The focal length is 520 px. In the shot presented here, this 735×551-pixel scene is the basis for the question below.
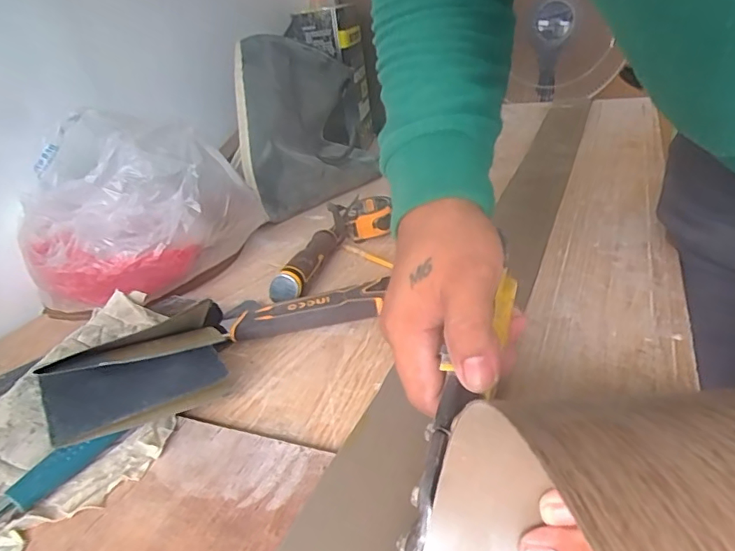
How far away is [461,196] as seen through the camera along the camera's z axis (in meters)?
0.300

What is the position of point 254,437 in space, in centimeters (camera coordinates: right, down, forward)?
(-7.4, 10.7, 34.1)

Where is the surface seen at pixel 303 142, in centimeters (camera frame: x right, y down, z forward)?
(-8.6, -17.8, 70.7)

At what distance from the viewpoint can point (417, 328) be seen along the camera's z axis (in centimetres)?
27.9

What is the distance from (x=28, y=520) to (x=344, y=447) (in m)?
0.183

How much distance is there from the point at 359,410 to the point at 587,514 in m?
0.282

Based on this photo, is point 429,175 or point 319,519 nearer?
point 319,519

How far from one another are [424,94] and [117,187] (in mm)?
310

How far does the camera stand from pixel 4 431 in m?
0.340

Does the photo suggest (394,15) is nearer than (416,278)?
No

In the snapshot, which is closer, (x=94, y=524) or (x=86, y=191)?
(x=94, y=524)

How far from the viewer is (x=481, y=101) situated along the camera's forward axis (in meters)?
0.331

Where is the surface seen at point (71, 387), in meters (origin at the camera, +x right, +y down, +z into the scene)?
(-0.197, 0.074, 0.347)

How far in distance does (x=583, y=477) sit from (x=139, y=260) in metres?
0.460

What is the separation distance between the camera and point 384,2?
0.371 meters

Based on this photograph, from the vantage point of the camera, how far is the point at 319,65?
74.5cm

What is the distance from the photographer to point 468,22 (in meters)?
0.345

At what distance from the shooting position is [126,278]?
48.6 centimetres

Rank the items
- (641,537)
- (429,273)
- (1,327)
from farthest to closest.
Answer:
(1,327), (429,273), (641,537)

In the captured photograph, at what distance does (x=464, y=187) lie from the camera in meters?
0.305

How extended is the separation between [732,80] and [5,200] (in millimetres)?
618

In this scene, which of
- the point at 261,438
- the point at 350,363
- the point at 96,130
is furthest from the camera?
the point at 96,130

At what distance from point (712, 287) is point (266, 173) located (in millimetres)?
516
